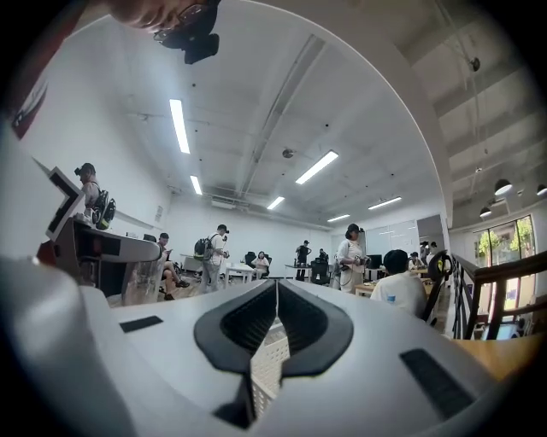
Query: Looking at this photo, what's the depth of the point at (x=289, y=222)? Round it.
Result: Approx. 6.2m.
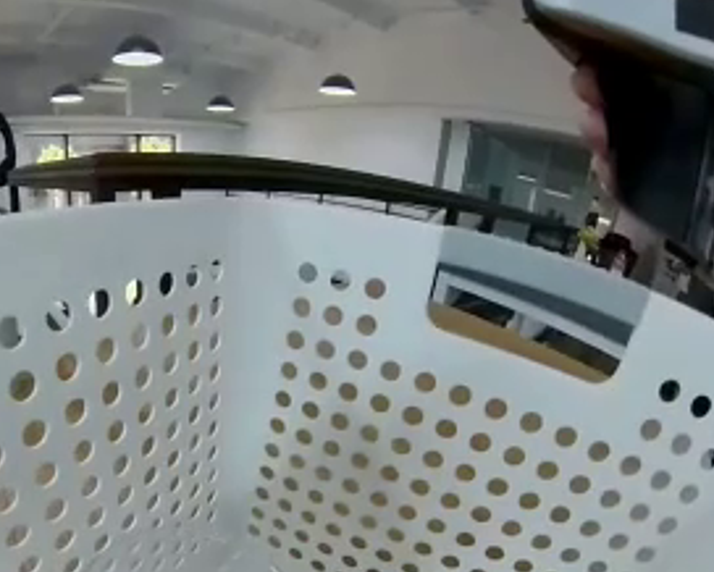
Query: Looking at this photo, what's the depth of the point at (x=221, y=179)? Round it.
Result: Approx. 0.9m.
